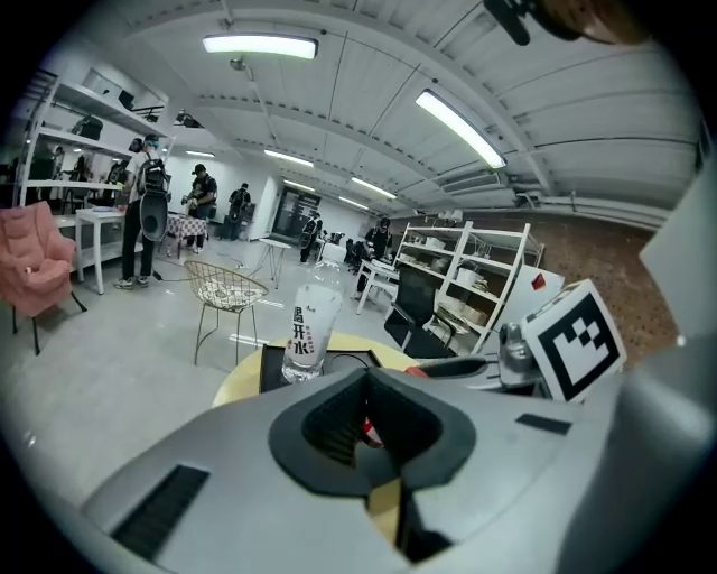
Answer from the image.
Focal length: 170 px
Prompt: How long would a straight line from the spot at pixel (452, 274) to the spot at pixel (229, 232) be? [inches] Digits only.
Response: 235.4

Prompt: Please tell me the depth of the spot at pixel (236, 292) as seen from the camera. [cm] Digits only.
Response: 103.6

